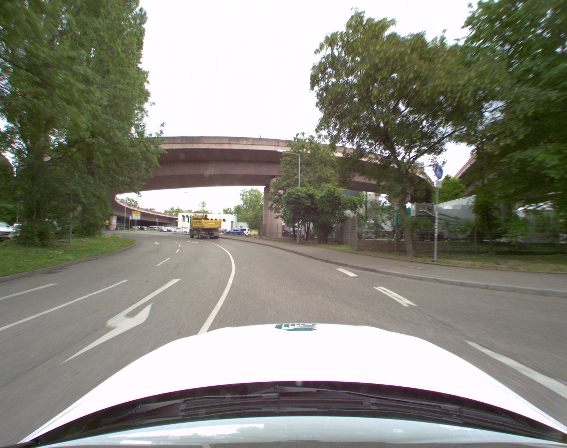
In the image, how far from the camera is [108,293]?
649 cm

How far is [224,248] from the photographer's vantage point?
67.6 feet

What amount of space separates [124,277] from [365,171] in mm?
15680

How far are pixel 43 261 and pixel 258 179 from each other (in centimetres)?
3002

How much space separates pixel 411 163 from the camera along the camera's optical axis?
34.7ft

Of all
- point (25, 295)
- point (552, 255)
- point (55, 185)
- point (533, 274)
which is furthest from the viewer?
point (55, 185)

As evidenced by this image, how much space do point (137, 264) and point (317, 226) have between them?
15.4 m

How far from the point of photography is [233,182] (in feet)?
132

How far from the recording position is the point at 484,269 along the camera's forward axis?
8.15 meters

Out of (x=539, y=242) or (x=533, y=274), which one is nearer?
(x=533, y=274)

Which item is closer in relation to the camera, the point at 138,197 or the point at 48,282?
the point at 48,282

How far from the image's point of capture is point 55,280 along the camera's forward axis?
8.20 metres

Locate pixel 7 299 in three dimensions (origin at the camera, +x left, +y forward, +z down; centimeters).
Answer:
(631, 597, 172)

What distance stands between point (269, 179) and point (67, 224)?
2750 centimetres

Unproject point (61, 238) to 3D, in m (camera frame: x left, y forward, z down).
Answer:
(12.76, 14.94, 0.85)

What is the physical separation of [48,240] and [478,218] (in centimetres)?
2684

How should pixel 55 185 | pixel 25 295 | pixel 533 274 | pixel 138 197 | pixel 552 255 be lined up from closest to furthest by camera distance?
pixel 25 295, pixel 533 274, pixel 552 255, pixel 55 185, pixel 138 197

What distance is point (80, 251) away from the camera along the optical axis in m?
14.9

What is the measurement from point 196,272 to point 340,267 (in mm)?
5449

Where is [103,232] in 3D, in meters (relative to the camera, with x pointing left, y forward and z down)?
(17.28, 24.82, 0.86)

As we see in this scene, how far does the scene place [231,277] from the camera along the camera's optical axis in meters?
8.08

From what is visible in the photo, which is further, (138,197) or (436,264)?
(138,197)

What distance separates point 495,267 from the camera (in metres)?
8.39
